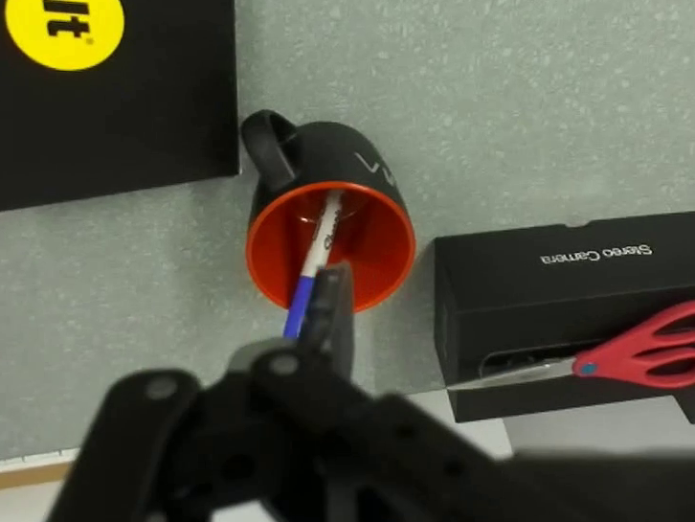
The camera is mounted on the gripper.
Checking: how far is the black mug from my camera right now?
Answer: It's about 36.1 cm away.
